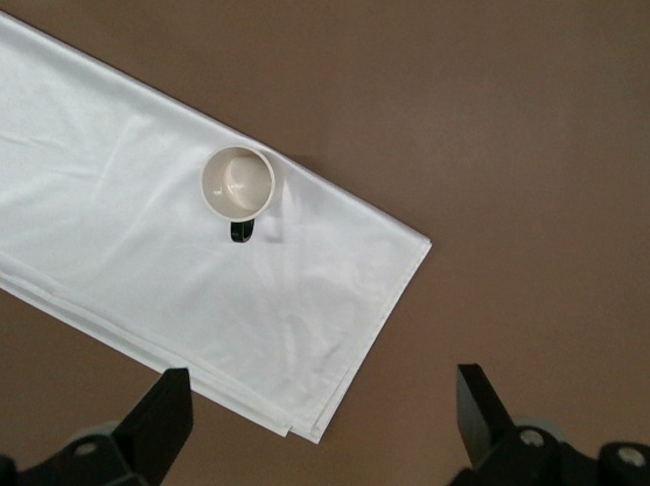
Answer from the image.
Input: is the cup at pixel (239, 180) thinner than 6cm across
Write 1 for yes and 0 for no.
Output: 0
